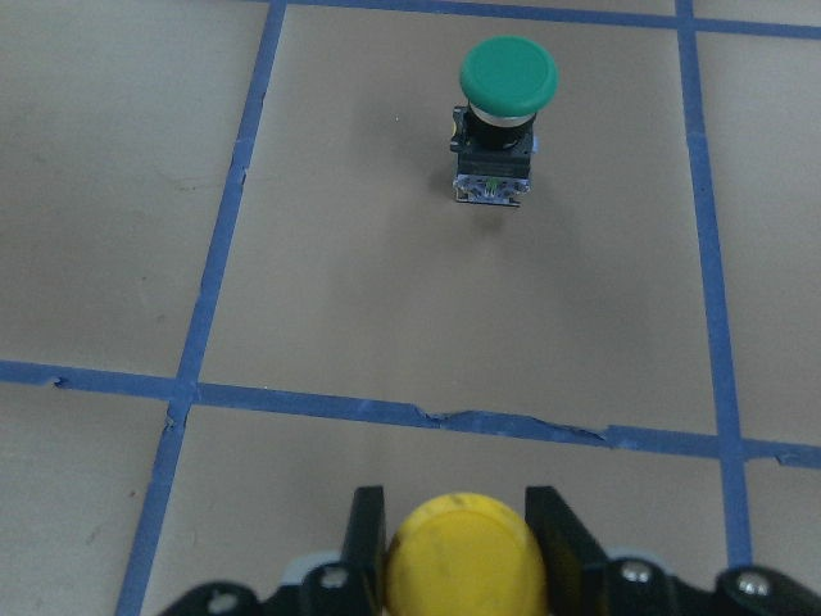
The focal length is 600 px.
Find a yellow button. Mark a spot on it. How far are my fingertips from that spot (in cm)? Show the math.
Where the fingertips would meet: at (457, 522), depth ≈ 16.0 cm
Yellow button: at (463, 557), depth ≈ 13.4 cm
Forward = object depth - fingertip depth = 13.4 - 16.0 = -2.6 cm
Right of the fingertips ≈ 0.0 cm
Down from the fingertips ≈ -0.2 cm
Straight-line distance = √(forward² + right² + down²) = √((-2.6)² + 0.0² + (-0.2)²) = 2.6 cm
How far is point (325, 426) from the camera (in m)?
0.260
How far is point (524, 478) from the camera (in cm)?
25.0
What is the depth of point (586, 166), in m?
0.304
